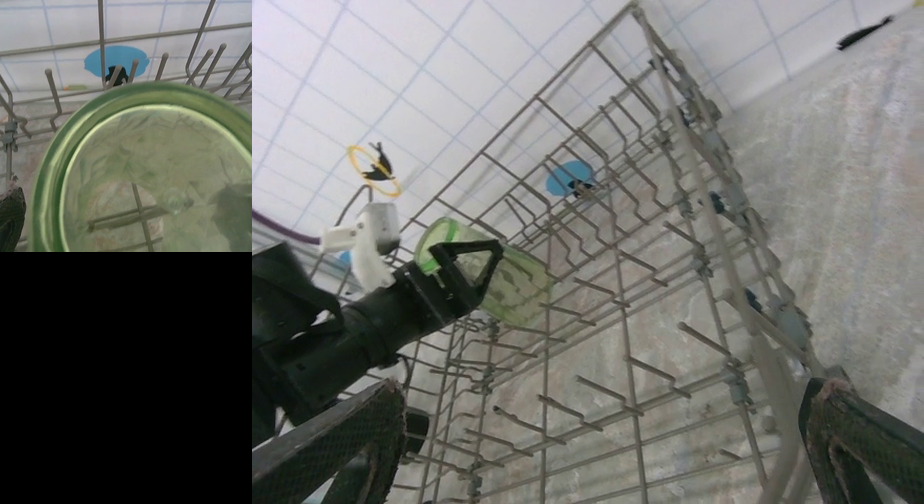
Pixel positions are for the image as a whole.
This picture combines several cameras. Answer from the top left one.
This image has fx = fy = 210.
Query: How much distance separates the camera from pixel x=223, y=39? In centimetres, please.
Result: Approximately 26.7 centimetres
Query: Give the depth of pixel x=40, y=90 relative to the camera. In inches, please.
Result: Approximately 12.3 inches
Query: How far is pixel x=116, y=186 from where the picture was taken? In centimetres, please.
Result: Approximately 21.4 centimetres
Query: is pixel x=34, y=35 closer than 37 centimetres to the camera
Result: Yes
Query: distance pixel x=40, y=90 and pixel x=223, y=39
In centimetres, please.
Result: Approximately 26.8 centimetres
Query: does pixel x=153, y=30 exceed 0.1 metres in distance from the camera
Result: Yes
